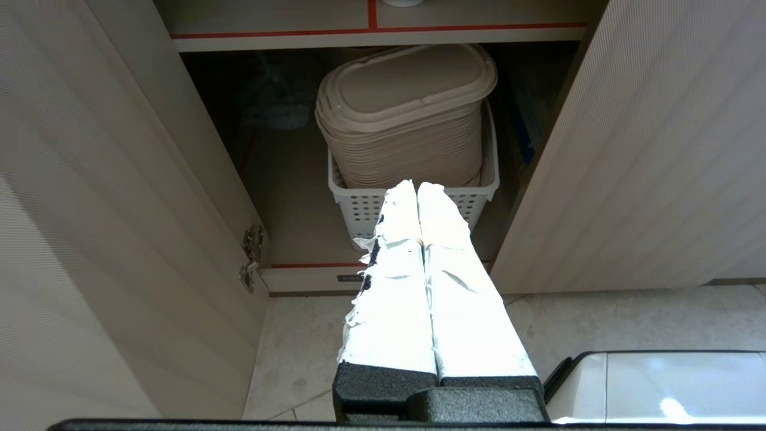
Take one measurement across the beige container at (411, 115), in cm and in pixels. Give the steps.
Actual span: about 23.0 cm
Opposite edges: (316, 117), (480, 115)
Apparent span = sqrt((480 - 316)^2 + (117 - 115)^2) = 164 px
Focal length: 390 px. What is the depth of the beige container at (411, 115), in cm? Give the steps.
Depth = focal length * actual span / apparent span = 390 * 23.0 / 164 = 54.7 cm
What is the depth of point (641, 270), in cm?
66.0
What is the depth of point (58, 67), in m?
0.286
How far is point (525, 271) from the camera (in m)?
0.655
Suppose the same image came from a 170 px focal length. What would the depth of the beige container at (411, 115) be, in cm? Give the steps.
Depth = focal length * actual span / apparent span = 170 * 23.0 / 164 = 23.8 cm
